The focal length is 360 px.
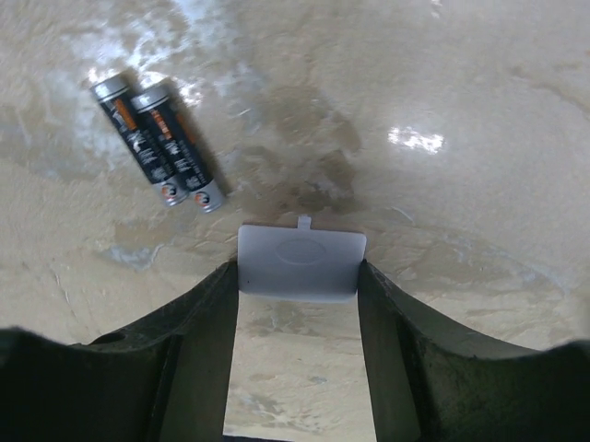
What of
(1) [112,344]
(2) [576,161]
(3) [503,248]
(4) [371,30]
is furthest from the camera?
(3) [503,248]

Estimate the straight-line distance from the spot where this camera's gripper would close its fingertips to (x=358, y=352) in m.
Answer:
0.06

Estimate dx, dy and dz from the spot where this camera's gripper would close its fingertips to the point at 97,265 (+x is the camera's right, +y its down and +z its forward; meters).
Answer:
(-0.084, -0.002, 0.001)

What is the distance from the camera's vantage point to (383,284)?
114 mm

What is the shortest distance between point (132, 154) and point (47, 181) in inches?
1.62

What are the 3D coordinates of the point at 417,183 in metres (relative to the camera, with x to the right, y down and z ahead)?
(0.040, -0.015, 0.128)

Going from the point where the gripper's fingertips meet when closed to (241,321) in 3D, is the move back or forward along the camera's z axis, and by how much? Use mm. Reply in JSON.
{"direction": "forward", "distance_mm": 20}

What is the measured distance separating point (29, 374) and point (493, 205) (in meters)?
0.14

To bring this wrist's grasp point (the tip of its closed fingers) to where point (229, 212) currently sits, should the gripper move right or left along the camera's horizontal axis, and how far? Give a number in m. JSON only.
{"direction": "left", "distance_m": 0.026}

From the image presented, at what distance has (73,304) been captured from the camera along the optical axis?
0.16m

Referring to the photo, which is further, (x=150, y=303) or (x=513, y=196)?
(x=150, y=303)

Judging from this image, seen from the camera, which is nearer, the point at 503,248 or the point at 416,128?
the point at 416,128

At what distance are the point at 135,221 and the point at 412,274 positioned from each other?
113 mm

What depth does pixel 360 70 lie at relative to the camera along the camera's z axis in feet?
0.35

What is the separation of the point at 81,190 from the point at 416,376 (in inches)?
4.96

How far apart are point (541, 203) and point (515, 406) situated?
0.368ft

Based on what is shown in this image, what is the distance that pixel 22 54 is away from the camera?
0.10 meters

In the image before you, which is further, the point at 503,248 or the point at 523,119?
the point at 503,248

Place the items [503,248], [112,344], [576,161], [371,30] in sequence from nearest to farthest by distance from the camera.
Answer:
[112,344]
[371,30]
[576,161]
[503,248]

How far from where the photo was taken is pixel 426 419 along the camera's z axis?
6.7 centimetres

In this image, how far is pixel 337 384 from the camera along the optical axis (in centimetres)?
19.7

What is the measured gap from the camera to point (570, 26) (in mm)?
100

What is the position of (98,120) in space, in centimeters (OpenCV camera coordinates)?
(-6.6, -3.4, 11.6)

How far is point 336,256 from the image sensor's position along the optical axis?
0.14 m

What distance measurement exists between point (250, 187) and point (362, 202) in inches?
1.61

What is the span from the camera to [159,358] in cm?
6.2

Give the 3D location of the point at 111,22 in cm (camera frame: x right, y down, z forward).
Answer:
(-5.3, -5.7, 10.0)
